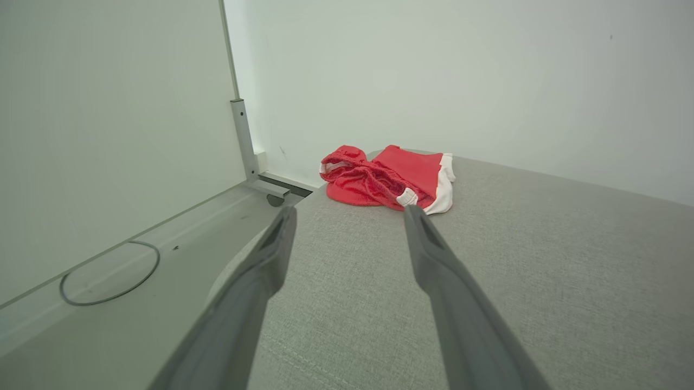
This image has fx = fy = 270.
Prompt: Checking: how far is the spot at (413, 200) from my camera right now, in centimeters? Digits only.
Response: 32.2

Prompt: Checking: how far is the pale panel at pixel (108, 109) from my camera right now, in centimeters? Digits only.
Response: 58.7

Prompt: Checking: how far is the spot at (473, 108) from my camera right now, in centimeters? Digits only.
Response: 62.9

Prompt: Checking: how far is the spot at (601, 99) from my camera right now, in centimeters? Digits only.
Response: 50.7

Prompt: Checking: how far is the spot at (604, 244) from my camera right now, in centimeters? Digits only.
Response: 27.9

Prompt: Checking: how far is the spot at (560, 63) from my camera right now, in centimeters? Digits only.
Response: 51.5

